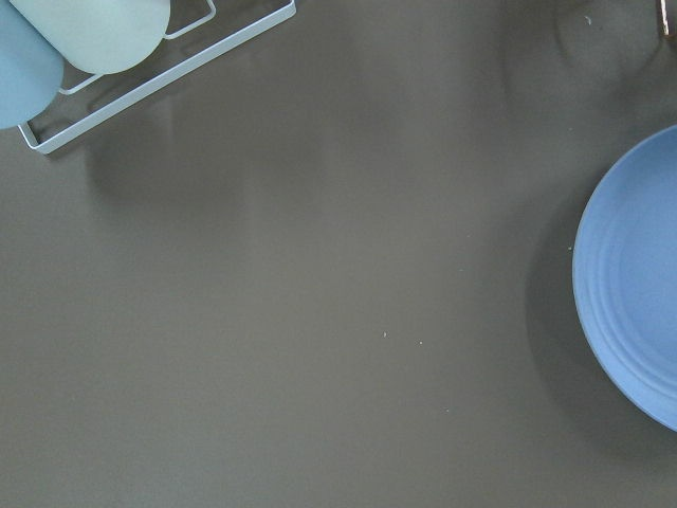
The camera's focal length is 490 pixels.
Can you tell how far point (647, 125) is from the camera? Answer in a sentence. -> The camera is separated from point (647, 125) by 37.2 centimetres.
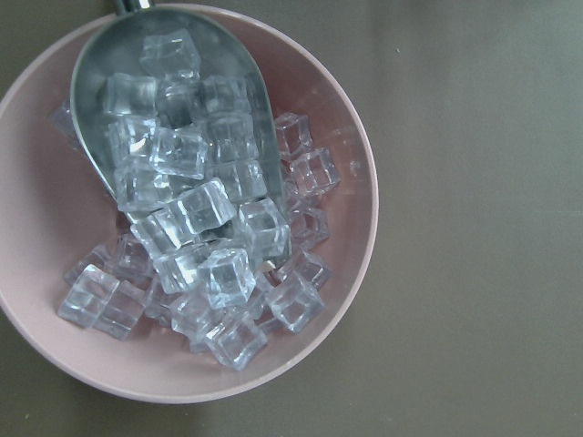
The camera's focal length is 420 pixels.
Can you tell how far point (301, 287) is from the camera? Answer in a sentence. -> The camera is separated from point (301, 287) by 23.5 centimetres.
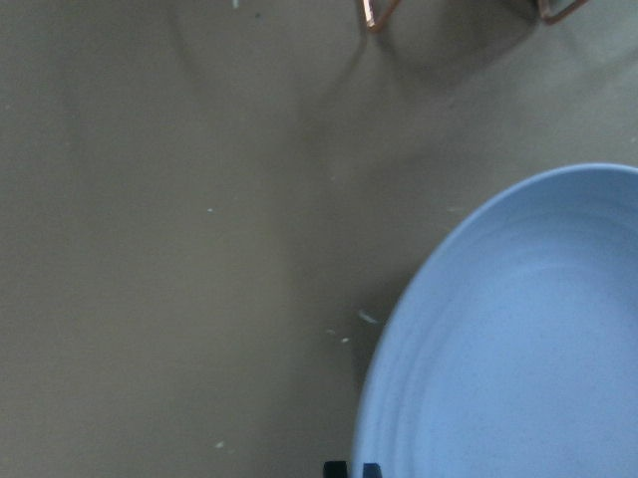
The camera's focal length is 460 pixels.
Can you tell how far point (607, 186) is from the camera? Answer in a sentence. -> The camera is separated from point (607, 186) by 19.4 centimetres.
